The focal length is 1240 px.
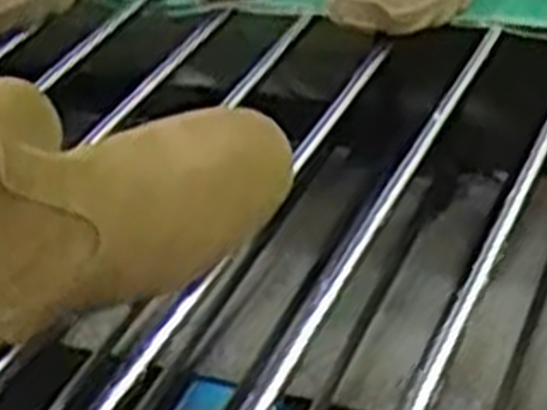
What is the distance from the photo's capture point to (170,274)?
24.90 inches

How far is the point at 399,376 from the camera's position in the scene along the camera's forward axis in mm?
1057

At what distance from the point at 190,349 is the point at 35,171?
0.511m

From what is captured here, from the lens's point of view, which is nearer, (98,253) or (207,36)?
(98,253)

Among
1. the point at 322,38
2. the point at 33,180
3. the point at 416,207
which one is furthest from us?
the point at 322,38

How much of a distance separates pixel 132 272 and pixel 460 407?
51.1cm

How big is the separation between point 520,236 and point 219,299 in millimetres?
297

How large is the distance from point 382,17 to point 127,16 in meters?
0.205

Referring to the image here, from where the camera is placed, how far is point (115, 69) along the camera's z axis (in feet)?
3.037

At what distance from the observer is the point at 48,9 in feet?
3.094

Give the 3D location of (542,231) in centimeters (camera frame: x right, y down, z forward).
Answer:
(25.9, 2.6, 117.8)

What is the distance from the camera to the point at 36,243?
0.582 meters

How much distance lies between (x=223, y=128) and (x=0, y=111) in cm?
12.7

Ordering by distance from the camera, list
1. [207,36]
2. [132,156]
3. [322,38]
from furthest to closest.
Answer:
1. [322,38]
2. [207,36]
3. [132,156]

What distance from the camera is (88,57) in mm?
909

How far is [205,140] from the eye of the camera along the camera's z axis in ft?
2.164

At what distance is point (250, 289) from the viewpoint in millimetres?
1147

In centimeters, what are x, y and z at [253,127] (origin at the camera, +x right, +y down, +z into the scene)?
(-1.1, -4.2, 67.0)

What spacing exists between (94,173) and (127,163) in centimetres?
2.1

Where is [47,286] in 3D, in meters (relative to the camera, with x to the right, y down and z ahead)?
(-0.106, 0.038, 0.591)

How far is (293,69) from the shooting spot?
4.382 ft

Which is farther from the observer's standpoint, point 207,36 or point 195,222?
point 207,36
